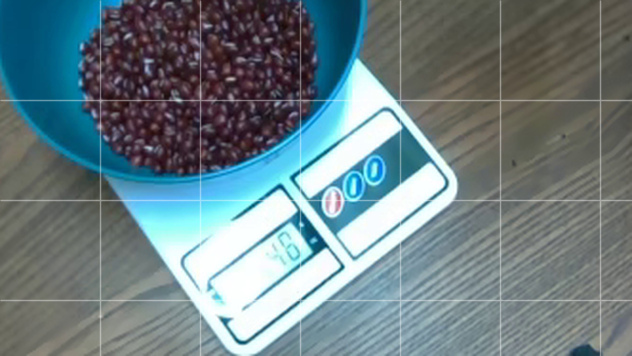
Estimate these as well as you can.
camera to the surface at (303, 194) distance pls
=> 333 mm.
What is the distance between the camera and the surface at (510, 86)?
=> 375 mm.
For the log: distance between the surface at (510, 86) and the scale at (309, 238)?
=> 153 mm.
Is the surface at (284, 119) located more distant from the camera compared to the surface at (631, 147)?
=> No.
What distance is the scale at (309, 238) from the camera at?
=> 329 mm.
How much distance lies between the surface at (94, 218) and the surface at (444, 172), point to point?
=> 199 mm.
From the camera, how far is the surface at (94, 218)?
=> 348 mm.
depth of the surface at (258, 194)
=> 331 mm.
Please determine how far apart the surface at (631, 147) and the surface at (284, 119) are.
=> 202 mm.
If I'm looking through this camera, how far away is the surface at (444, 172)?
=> 342 mm.
